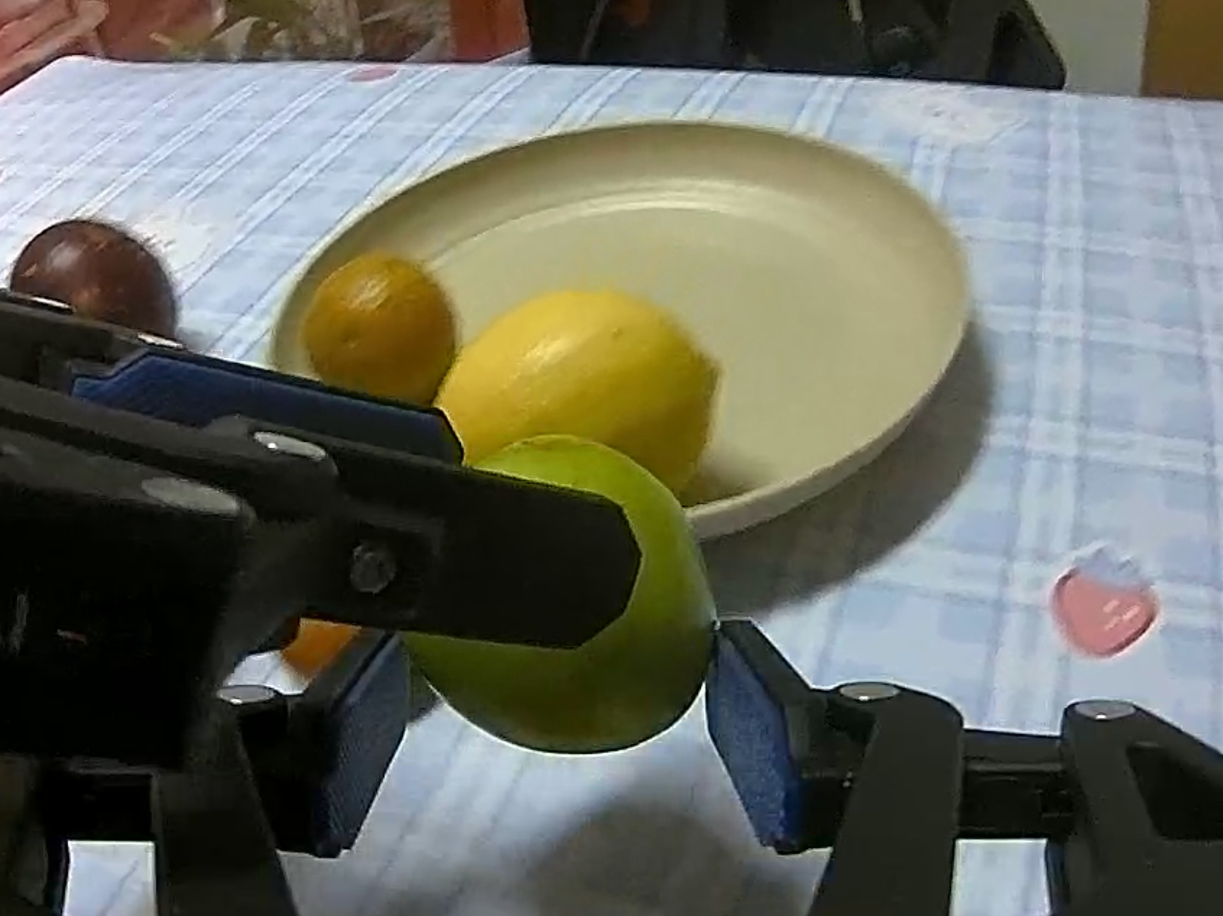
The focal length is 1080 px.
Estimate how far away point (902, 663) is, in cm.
21.2
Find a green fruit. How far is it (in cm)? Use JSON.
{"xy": [610, 692], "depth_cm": 12.9}
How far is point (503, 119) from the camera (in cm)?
46.3
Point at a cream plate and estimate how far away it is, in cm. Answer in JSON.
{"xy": [811, 269], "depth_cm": 31.7}
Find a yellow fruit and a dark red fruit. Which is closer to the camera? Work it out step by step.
Yellow fruit: pixel (602, 367), depth ≈ 22.1 cm
Dark red fruit: pixel (96, 269), depth ≈ 30.6 cm
Compare the depths: 22.1 < 30.6
Closer: yellow fruit
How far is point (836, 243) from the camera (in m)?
0.32
